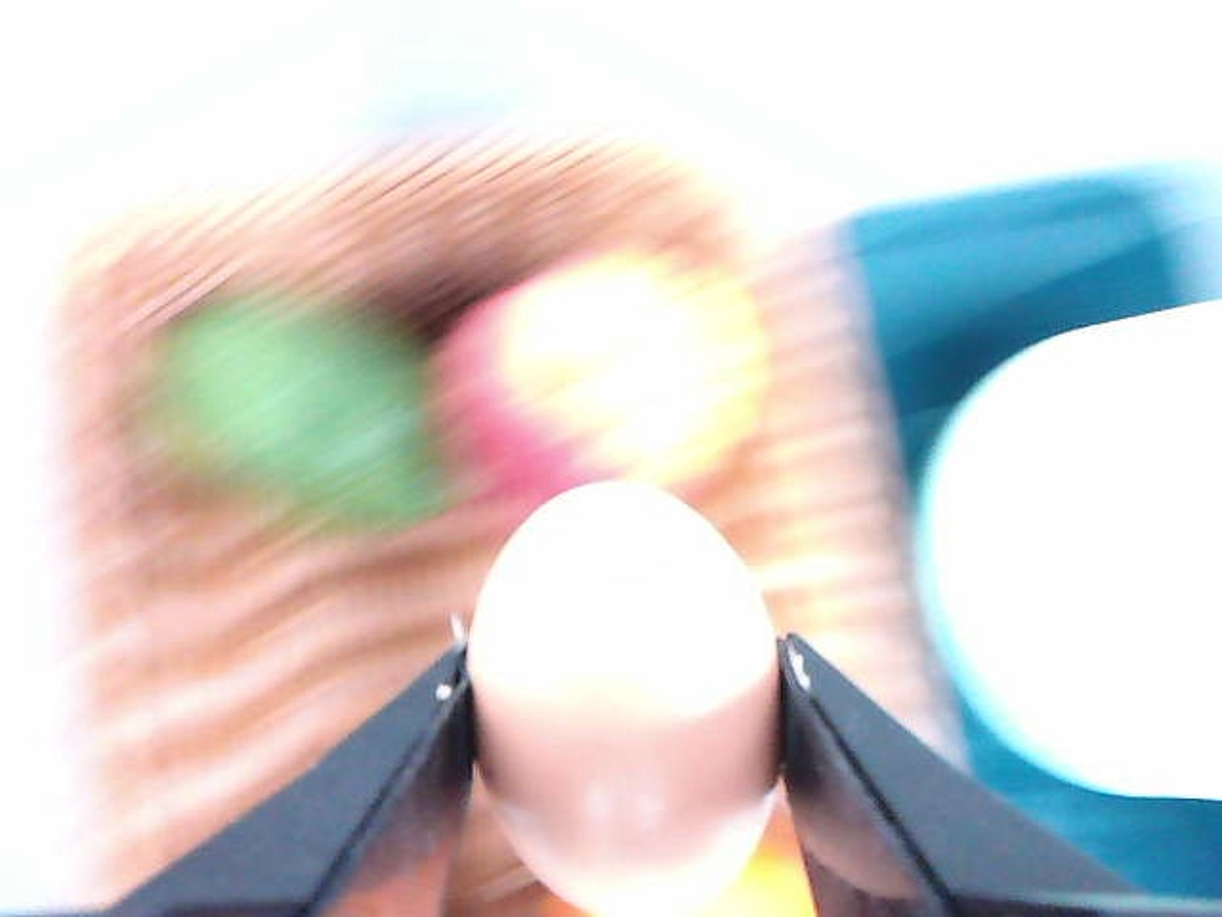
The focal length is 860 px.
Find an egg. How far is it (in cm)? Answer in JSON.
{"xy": [621, 650], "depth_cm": 10.2}
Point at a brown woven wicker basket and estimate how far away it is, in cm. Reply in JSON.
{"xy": [249, 639], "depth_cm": 23.5}
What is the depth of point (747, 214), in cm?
24.6
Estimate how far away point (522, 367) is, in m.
0.207
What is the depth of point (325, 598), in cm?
25.6
